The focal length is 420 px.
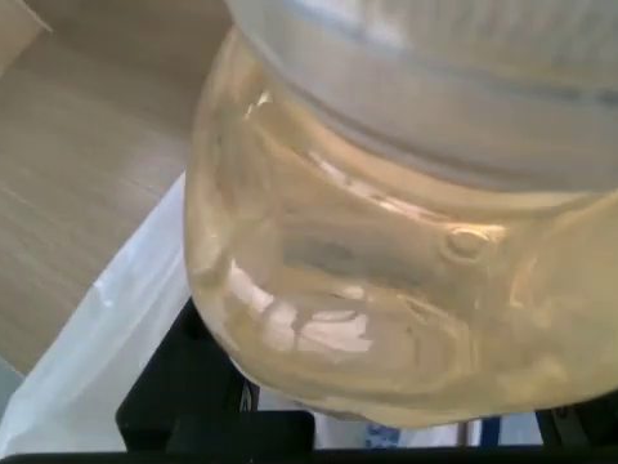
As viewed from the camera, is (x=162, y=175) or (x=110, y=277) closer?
(x=110, y=277)

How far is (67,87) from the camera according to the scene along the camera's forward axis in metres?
0.531

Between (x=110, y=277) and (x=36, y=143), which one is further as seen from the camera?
(x=36, y=143)

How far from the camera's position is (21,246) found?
0.436 metres

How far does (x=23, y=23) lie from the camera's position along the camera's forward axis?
53.6 centimetres

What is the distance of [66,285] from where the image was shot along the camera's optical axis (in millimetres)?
403

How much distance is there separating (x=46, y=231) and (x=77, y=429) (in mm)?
223

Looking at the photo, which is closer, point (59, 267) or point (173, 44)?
point (59, 267)

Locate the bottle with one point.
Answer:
[448,284]

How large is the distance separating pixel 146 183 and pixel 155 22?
0.824ft

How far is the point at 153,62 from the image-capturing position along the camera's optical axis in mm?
516

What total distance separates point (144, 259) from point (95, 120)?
27.0 cm

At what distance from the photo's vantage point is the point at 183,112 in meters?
0.467

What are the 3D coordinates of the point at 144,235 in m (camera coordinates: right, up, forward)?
(-0.113, -0.002, 0.301)

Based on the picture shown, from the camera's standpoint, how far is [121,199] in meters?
0.433

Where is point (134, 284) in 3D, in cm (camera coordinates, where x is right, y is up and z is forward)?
(-12.0, -3.6, 30.2)

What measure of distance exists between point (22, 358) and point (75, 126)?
25.6 cm

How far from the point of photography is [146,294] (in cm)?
30.9
